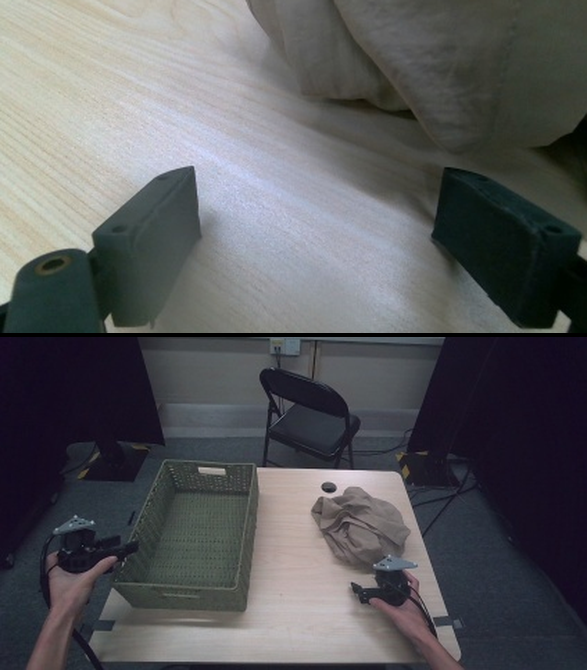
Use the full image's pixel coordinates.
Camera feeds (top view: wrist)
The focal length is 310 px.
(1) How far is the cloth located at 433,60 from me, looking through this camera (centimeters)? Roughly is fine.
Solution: ~7 cm
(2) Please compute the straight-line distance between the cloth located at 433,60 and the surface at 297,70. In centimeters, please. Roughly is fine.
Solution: ~5 cm
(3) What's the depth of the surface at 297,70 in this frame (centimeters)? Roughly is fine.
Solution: ~11 cm
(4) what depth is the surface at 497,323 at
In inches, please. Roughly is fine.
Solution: ~4 in
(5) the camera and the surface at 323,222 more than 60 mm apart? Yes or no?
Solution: Yes
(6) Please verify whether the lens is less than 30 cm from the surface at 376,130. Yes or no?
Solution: Yes
